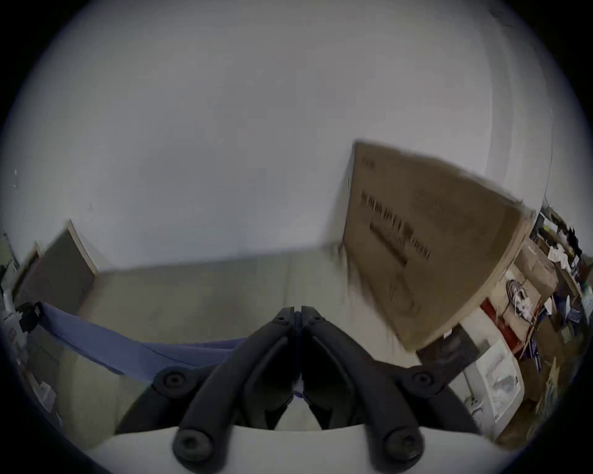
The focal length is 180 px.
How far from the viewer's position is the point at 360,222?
2.106ft

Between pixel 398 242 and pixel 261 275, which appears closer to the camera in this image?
pixel 398 242

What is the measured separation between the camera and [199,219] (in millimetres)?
640

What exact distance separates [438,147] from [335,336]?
1002 millimetres

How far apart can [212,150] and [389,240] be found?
2.116 feet

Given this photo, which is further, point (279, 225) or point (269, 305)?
point (279, 225)

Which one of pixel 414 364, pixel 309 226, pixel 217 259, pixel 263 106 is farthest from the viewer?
pixel 309 226

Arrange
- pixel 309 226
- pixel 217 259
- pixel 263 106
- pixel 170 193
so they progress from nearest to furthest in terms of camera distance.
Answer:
pixel 263 106 < pixel 170 193 < pixel 217 259 < pixel 309 226

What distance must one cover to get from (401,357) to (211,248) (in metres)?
0.828

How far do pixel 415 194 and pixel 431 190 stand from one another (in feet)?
0.177

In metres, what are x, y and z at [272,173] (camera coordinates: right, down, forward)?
(-0.088, -0.232, 0.611)

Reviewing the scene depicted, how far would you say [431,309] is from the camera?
1.043 ft

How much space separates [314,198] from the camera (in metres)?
0.708

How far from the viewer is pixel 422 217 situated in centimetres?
35.0

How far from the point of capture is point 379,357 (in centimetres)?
37.6

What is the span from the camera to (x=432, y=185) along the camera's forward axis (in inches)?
12.00

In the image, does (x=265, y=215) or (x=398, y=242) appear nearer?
(x=398, y=242)

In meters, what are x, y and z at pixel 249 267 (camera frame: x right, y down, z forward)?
(-0.182, 0.117, 0.656)

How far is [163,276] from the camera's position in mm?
583

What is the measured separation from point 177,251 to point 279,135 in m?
0.665

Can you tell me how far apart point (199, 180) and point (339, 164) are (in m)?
0.536

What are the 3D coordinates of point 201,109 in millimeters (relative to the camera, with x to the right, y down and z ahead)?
(-308, -416, 417)

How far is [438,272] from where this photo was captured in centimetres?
30.6
